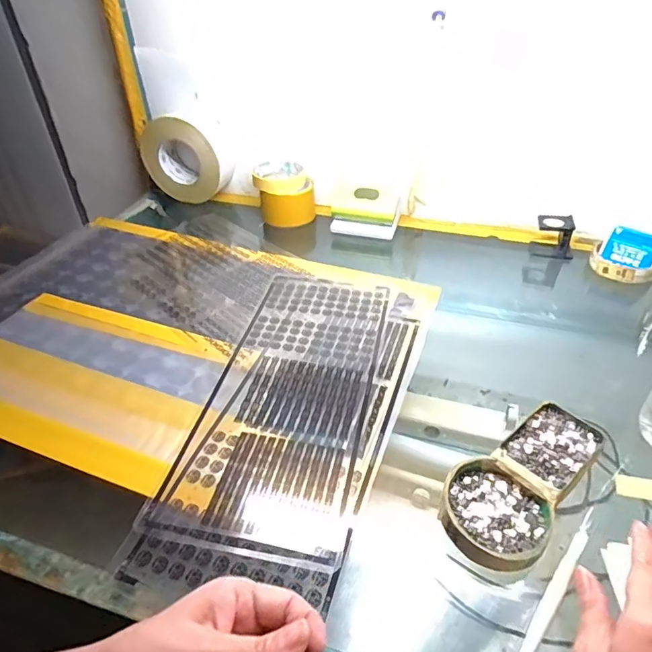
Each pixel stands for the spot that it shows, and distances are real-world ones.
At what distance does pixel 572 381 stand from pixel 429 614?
0.41m

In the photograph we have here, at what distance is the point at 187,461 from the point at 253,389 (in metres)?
0.10

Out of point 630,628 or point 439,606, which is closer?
point 630,628

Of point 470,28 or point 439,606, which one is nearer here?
point 439,606

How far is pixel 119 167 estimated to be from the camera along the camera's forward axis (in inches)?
43.12

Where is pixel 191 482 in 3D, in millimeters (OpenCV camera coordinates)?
(-115, 133, 404)

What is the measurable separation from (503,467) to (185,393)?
12.19 inches

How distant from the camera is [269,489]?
39.6 centimetres

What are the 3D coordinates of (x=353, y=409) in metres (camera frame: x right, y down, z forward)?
(0.027, 0.082, 0.462)

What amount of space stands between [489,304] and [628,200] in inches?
10.55

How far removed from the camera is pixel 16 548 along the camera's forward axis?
1.215ft

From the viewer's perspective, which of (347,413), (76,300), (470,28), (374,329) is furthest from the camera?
(470,28)

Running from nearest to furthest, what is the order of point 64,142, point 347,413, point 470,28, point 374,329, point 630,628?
point 630,628 < point 347,413 < point 374,329 < point 470,28 < point 64,142

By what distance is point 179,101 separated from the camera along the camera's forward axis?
782 mm

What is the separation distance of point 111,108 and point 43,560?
0.96 m

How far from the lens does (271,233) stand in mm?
881

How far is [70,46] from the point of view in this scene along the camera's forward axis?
89.8 cm

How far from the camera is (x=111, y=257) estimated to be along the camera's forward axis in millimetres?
712

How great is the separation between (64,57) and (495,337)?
37.23 inches

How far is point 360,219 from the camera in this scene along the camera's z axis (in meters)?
0.74

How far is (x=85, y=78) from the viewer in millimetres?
944

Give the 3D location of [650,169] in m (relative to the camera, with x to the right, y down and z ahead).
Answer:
(0.459, -0.222, 0.672)

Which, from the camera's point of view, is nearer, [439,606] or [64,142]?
[439,606]
